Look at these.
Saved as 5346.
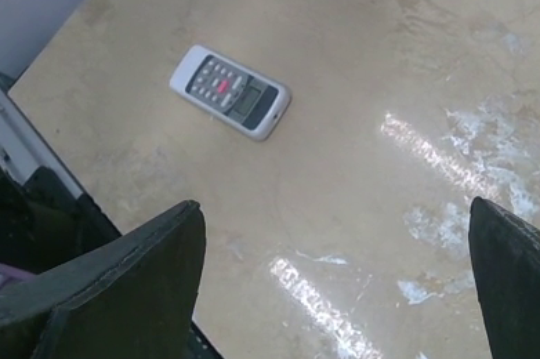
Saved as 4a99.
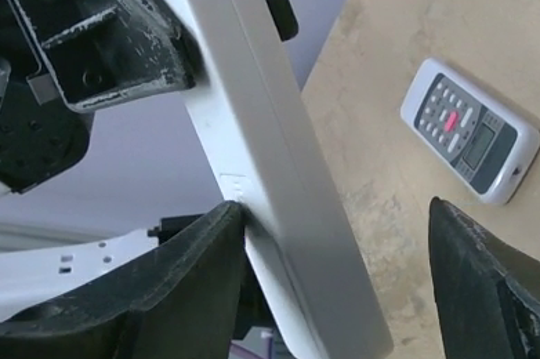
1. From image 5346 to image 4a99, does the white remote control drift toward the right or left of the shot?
right
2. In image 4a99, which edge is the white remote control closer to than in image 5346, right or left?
right
